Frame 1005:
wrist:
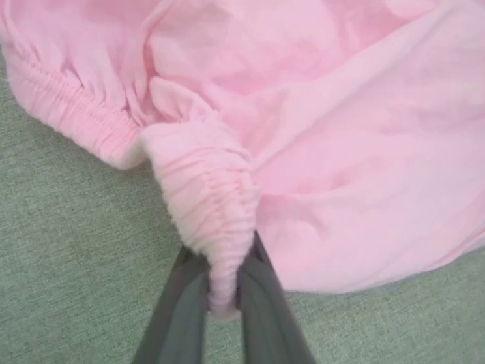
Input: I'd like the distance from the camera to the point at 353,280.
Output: Approx. 0.155 metres.
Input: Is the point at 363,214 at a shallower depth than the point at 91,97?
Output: No.
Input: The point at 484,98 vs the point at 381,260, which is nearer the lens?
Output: The point at 381,260.
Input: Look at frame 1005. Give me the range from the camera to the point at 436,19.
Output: Approx. 0.207 metres.
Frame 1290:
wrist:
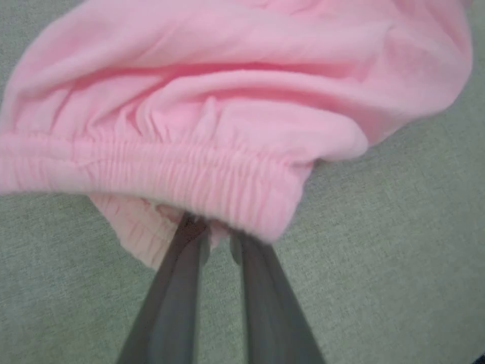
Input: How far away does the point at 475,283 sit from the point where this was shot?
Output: Approx. 0.180 metres.
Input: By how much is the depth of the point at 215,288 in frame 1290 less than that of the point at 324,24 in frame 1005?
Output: 0.052 metres.
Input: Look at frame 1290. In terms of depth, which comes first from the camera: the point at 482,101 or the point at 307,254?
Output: The point at 307,254.
